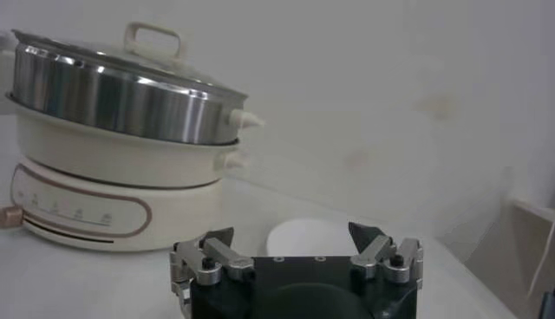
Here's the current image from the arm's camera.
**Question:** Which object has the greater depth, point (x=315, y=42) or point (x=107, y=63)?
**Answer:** Point (x=315, y=42).

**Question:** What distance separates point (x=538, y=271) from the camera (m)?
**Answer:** 0.563 metres.

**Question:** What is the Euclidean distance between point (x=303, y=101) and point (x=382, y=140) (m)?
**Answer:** 0.219 metres.

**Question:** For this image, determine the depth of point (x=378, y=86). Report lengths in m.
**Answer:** 0.687 metres.

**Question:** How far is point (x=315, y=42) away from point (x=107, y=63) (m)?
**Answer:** 0.522 metres.

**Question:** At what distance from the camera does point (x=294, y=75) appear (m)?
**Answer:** 0.706 metres.

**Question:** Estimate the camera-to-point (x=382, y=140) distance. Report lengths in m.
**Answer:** 0.710 metres.

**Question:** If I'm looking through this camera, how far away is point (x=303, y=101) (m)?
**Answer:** 0.711 metres.

